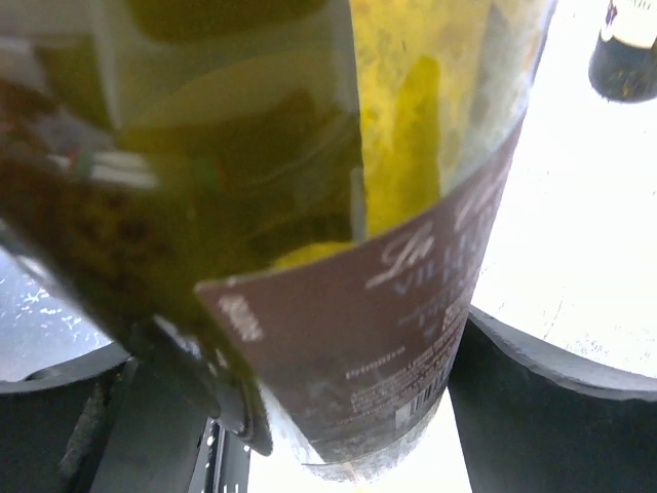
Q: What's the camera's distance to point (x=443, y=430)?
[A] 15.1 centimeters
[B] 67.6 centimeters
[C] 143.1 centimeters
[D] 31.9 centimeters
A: D
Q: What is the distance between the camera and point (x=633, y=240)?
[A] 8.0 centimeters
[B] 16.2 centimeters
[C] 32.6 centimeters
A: C
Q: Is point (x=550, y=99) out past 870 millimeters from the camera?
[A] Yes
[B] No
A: B
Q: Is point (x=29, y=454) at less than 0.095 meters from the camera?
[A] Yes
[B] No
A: A
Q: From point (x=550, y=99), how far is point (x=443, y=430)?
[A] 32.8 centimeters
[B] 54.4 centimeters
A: A
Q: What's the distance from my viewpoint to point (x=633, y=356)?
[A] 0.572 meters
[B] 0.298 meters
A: B
